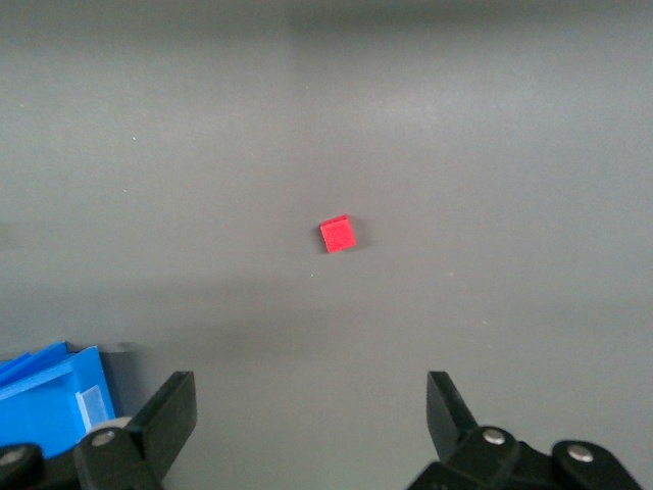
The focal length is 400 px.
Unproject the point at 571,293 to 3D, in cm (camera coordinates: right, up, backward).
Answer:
(33.6, -6.5, -54.2)

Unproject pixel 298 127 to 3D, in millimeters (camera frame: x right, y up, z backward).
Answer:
(-39, 153, -504)

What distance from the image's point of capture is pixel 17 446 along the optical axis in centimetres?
10.1

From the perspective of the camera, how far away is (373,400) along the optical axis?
1.902 feet

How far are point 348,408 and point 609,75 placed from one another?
56.4 centimetres

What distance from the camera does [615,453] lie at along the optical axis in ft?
1.939

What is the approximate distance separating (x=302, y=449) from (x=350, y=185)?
404 mm

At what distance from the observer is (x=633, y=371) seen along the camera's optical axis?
1.850 ft

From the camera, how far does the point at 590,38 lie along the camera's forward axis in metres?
0.479

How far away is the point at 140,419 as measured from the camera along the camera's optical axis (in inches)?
4.62

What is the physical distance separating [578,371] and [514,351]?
9.9cm

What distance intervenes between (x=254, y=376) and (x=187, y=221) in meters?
0.242

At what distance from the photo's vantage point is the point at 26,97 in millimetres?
502

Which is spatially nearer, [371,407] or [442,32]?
[442,32]

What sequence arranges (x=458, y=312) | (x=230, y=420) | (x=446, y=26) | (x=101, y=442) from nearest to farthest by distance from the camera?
(x=101, y=442), (x=446, y=26), (x=458, y=312), (x=230, y=420)

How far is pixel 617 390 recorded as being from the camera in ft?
1.870

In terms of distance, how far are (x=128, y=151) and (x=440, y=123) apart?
1.332 feet

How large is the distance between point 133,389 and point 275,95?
46.9cm

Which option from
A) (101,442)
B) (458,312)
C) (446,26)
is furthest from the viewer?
(458,312)

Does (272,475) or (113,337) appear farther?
(272,475)

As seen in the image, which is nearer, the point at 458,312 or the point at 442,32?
the point at 442,32

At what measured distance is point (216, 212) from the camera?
0.528 m

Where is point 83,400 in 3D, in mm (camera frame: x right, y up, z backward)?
(-318, -199, -505)
